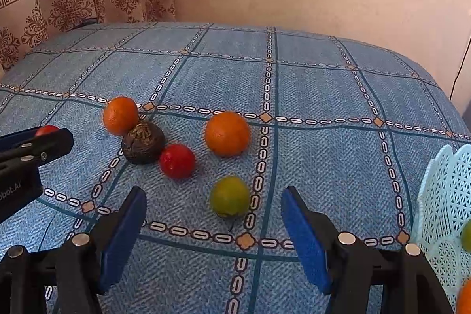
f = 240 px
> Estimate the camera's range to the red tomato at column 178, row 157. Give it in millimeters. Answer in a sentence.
Seen from the camera, the red tomato at column 178, row 157 lies at a depth of 184 millimeters.
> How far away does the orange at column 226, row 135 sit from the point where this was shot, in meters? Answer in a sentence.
From the viewpoint of this photo, the orange at column 226, row 135 is 0.194 meters away.
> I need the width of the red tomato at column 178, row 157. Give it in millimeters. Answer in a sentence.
The span of the red tomato at column 178, row 157 from edge to edge is 28 millimeters.
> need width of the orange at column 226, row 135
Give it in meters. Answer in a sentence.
To fit around the orange at column 226, row 135, the fingers should spread 0.037 meters.
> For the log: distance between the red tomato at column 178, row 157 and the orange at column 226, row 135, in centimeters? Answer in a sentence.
A string stretched from the red tomato at column 178, row 157 to the orange at column 226, row 135 would measure 4.2 centimeters.
